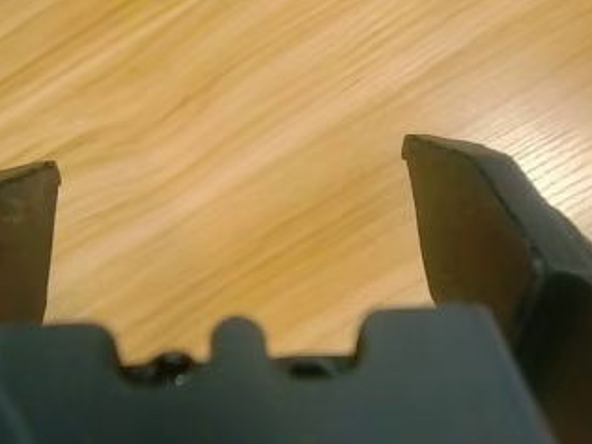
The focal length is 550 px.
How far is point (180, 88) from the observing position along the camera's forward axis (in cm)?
26.8

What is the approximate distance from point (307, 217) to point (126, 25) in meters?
0.132

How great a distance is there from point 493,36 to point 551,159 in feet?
0.209

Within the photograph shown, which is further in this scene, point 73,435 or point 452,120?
point 452,120

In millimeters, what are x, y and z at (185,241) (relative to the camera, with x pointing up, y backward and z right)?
(-10, -268, -54)

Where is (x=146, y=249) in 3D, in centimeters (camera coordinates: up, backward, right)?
(-1.3, -26.8, -7.4)

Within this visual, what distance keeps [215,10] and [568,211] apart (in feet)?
0.630

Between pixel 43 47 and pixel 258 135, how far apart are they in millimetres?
119

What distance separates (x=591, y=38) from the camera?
0.271m

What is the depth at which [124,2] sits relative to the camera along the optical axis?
0.268 meters

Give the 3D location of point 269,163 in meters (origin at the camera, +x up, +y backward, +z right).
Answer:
(0.029, -0.269, -0.013)

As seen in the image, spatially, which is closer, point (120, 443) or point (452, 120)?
point (120, 443)

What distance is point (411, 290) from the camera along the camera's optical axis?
0.884 ft

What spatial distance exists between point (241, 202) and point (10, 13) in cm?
15.4

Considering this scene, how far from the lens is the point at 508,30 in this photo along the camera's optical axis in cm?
27.0

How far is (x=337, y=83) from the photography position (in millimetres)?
269

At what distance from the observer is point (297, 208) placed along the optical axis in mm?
269

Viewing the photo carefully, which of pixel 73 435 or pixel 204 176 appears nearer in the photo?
pixel 73 435

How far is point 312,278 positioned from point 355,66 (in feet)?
0.343

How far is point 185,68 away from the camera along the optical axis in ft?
0.881

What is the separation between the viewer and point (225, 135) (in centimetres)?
26.9
